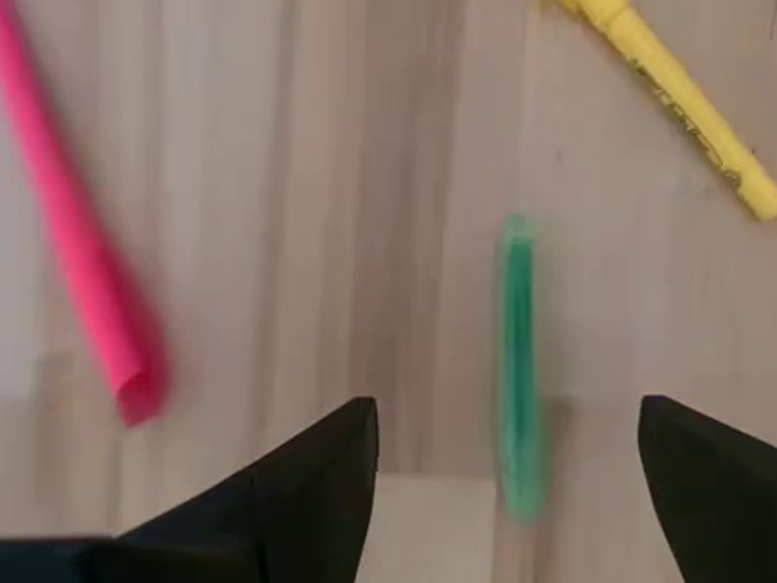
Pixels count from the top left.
To approach the yellow marker at (714, 128) from the side facing the pink marker at (116, 313), do I come in from the left or right, in the camera view?
left

If you removed whichever of the pink marker at (116, 313) or the yellow marker at (714, 128) is further right in the image, which would remain?
the pink marker

